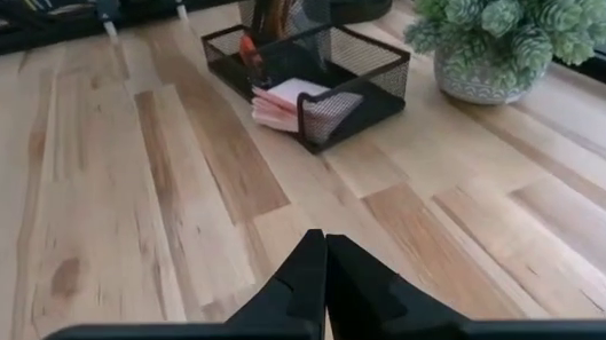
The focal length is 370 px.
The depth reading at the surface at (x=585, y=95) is 34.1 centimetres.
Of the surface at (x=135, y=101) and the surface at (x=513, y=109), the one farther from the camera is the surface at (x=135, y=101).
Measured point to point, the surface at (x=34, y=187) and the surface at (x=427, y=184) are 30.8 centimetres apart.
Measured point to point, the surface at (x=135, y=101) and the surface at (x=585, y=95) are 43.2 centimetres apart.
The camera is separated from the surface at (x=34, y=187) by 29.4 centimetres.
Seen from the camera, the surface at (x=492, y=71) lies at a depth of 28.4 centimetres.
